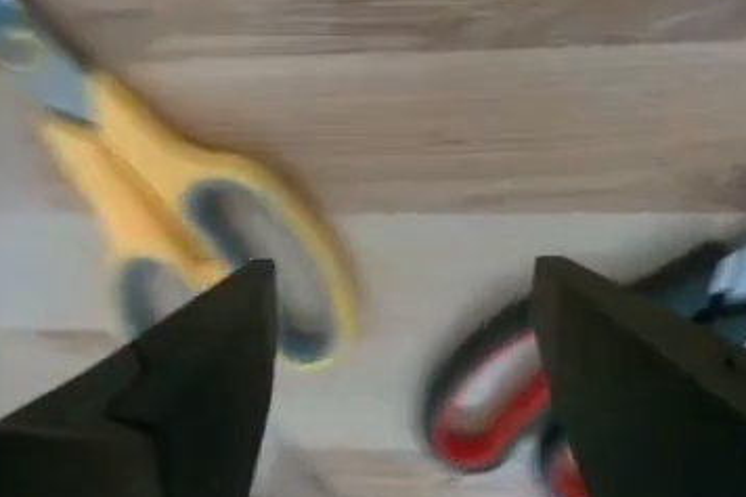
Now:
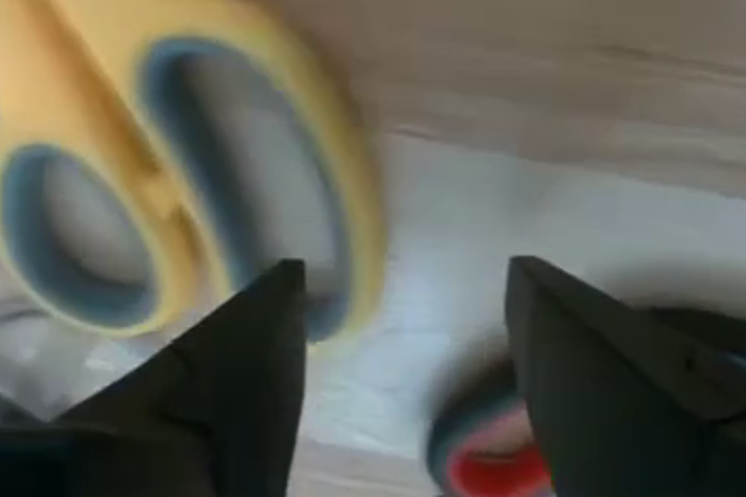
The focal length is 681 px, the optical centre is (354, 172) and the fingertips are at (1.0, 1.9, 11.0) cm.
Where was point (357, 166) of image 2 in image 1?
[321, 237]
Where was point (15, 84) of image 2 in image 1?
[120, 226]
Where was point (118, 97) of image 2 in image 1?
[179, 221]
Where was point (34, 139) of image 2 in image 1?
[133, 255]
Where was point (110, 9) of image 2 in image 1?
[168, 175]
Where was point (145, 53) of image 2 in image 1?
[189, 194]
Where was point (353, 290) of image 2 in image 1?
[337, 322]
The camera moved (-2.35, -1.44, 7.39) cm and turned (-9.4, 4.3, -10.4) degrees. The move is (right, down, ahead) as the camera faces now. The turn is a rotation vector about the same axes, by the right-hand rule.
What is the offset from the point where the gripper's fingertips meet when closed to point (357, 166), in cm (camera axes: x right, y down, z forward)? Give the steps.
Match in image 1: (321, 237)
Lens distortion: small
Corrected for the turn = (321, 237) rotated by (9.4, -4.3, 10.4) degrees = (269, 114)
Parallax in x = 269 - 357 = -88 px
Pixels from centre = 269 - 354 = -85 px
Depth = (focal length × move right - pixels from centre × move ahead) / parallax = (681 × (-2.35) - (-85) × 7.39) / (-88) = (-1600.35 - (-628.15)) / (-88) = -972.2 / (-88) = 11.0 cm
Right of the camera = (x - centre x) × depth / focal length = (357 - 354) × 11.0 / 681 = 0.0 cm
Down from the camera = (y - centre y) × depth / focal length = (166 - 172) × 11.0 / 681 = -0.1 cm
From the fingertips = (right, down, depth) - fingertips = (0.0, -0.1, 11.0) - (1.0, 1.9, 11.0) = (-1.0, -2.0, 0.0) cm
Would closing now pinch that exact spot? no
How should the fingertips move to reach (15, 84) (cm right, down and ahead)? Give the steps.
Match in image 1: (120, 226)
Lens distortion: small
Corrected for the turn = (120, 226) rotated by (9.4, -4.3, 10.4) degrees = (64, 65)
Parallax in x = 64 - 15 = 49 px
Pixels from centre = 64 - 354 = -290 px
Depth = (focal length × move right - pixels from centre × move ahead) / parallax = (681 × (-2.35) - (-290) × 7.39) / 49 = (-1600.35 - (-2143.1)) / 49 = 542.75 / 49 = 11.1 cm
Right of the camera = (x - centre x) × depth / focal length = (15 - 354) × 11.1 / 681 = -5.5 cm
Down from the camera = (y - centre y) × depth / focal length = (84 - 172) × 11.1 / 681 = -1.4 cm
From the fingertips = (right, down, depth) - fingertips = (-5.5, -1.4, 11.1) - (1.0, 1.9, 11.0) = (-6.5, -3.3, 0.1) cm
Would closing now pinch that exact spot? no
